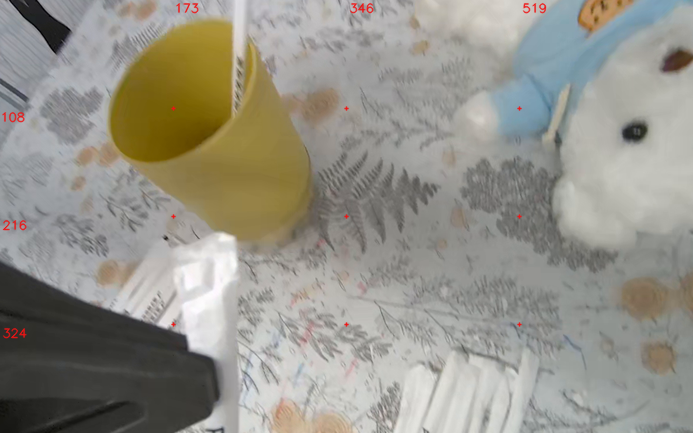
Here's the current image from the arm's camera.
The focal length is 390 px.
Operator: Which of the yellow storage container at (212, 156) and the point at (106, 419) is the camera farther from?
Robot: The yellow storage container at (212, 156).
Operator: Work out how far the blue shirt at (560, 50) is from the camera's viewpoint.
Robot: 30.6 centimetres.
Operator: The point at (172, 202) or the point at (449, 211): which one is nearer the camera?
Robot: The point at (449, 211).
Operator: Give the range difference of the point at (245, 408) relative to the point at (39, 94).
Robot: -27.5 centimetres.
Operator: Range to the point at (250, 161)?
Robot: 27.5 centimetres.
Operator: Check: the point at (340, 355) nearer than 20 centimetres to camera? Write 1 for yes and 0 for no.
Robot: 0
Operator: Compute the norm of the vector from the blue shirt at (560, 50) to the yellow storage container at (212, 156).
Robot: 25.7 centimetres.
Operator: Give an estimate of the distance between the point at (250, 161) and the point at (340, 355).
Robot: 16.3 centimetres.
